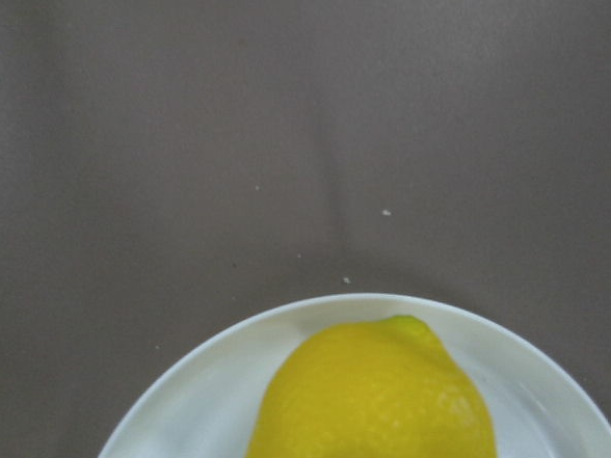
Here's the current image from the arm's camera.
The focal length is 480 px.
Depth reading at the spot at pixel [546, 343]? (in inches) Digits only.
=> 7
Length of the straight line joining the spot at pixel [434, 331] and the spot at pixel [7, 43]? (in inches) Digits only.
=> 7
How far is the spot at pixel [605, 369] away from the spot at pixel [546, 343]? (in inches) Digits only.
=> 1
